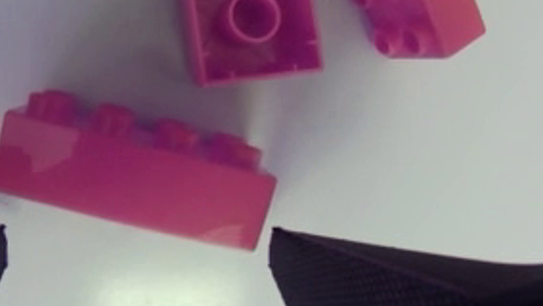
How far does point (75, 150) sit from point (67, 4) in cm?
4.7

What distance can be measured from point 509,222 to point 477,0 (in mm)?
93

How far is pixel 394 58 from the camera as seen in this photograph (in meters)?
0.133

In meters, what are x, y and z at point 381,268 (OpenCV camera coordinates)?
(0.021, 0.020, 0.075)

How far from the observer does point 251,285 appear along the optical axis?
0.457ft

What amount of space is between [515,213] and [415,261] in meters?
0.128

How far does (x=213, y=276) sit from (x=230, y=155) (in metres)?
0.049

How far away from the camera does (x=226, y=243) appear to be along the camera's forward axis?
103 millimetres

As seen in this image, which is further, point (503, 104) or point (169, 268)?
point (503, 104)

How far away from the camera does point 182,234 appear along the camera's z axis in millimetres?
99

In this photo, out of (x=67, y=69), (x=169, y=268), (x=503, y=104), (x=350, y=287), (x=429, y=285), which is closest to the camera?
(x=429, y=285)

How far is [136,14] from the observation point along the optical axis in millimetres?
113

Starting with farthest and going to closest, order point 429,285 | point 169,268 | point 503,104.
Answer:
point 503,104 > point 169,268 > point 429,285

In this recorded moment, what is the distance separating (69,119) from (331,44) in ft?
0.263

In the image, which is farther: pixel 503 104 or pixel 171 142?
pixel 503 104

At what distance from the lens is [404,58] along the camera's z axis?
129 millimetres

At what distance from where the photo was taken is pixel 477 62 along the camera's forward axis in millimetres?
151

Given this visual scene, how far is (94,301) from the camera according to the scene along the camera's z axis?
0.410 ft

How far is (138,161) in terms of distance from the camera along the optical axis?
93 mm

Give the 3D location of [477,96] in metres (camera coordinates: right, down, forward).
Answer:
(0.080, -0.019, 0.153)

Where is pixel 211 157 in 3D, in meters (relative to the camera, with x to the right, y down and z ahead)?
(-0.014, 0.001, 0.101)

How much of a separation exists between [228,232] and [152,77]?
49 mm

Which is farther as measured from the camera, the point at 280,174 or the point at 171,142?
the point at 280,174
